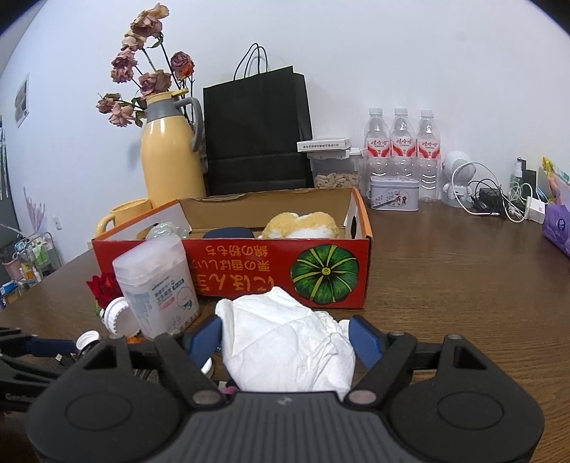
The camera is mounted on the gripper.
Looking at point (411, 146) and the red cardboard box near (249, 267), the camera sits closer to the red cardboard box near (249, 267).
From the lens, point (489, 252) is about 31 cm away.
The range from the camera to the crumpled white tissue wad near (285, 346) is 12 cm.
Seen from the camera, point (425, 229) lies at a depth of 41 cm.
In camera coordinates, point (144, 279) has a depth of 19 cm.
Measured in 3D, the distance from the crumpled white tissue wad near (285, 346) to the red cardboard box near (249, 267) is 13 cm.
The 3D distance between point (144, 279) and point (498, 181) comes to 78 cm.
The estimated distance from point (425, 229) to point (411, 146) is 24 cm.
